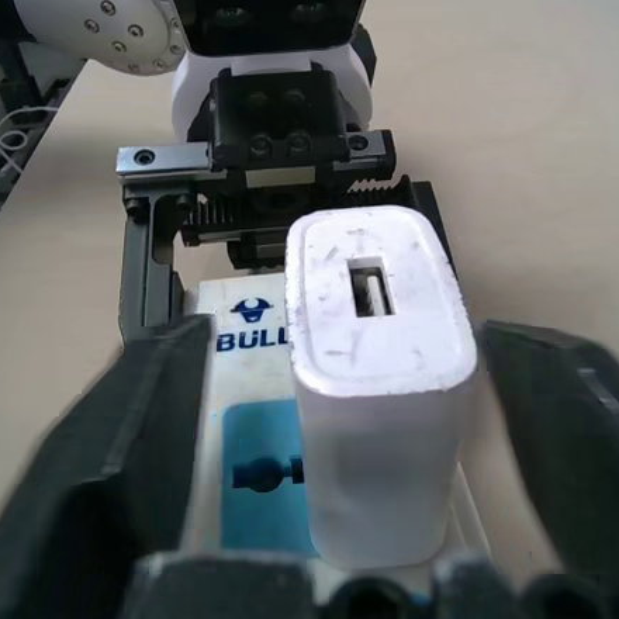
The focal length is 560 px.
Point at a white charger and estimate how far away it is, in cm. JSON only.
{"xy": [380, 331], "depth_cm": 8.5}
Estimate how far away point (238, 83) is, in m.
0.152
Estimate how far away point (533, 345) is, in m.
0.090
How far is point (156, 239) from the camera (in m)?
0.155
